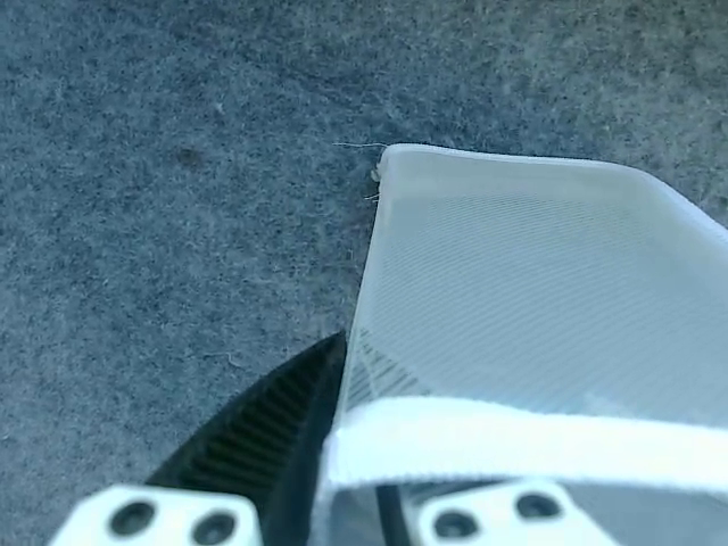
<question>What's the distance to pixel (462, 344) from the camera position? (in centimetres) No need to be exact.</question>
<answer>25 centimetres.</answer>
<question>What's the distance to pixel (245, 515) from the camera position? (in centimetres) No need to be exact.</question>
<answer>7 centimetres.</answer>
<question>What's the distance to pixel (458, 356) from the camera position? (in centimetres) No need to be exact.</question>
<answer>25 centimetres.</answer>
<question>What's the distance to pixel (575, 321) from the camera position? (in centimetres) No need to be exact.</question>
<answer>25 centimetres.</answer>
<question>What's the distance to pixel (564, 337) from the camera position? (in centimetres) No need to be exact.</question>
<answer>25 centimetres.</answer>
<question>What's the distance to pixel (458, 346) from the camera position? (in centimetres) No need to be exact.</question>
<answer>25 centimetres.</answer>
